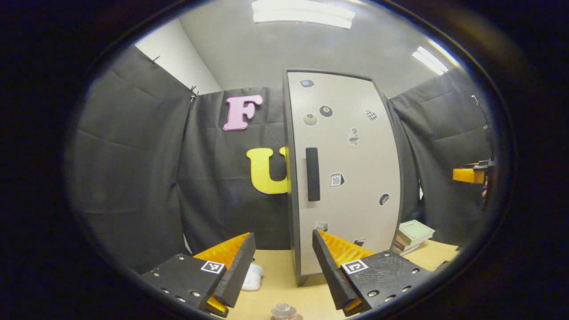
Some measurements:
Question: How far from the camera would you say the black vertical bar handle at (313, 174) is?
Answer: 34.1 cm

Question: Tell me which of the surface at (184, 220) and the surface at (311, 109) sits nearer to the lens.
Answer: The surface at (311, 109)

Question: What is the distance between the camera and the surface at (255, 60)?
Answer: 178.7 cm

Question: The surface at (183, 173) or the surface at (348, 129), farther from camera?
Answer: The surface at (183, 173)

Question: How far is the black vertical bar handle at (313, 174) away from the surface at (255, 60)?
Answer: 250.4 cm

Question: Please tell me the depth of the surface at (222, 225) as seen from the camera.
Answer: 82.2 cm

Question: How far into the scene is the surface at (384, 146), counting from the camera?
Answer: 36.6 cm

